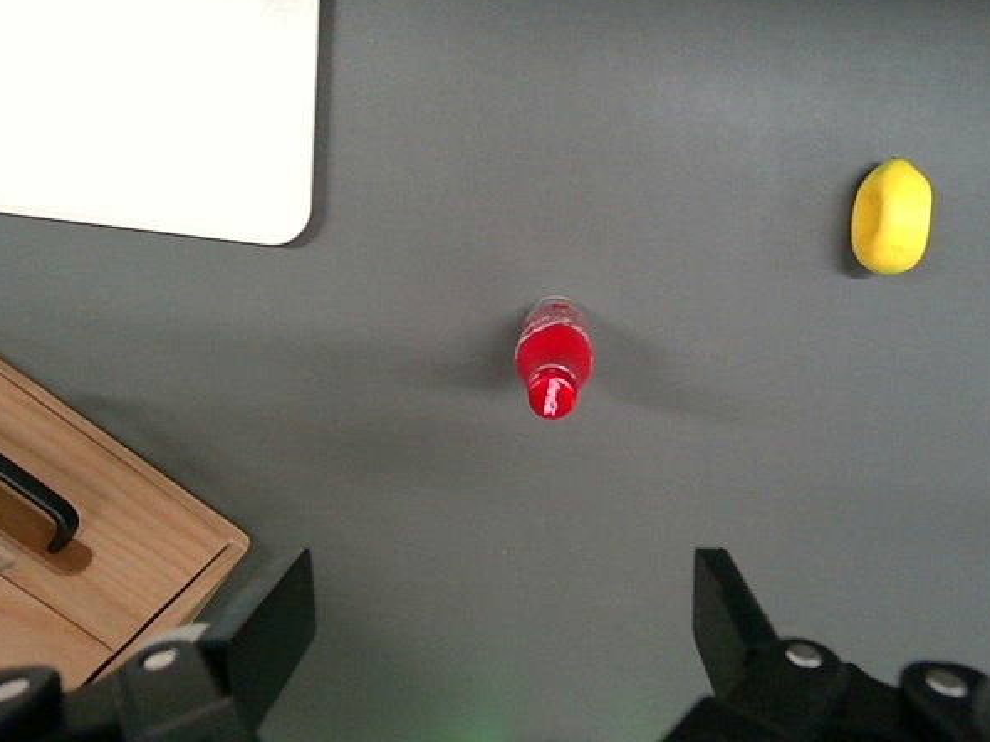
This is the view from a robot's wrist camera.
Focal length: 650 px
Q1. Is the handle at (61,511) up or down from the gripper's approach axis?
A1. down

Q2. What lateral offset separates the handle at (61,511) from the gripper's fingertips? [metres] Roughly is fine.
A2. 0.33 metres left

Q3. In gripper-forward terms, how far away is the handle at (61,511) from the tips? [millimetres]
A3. 284 millimetres

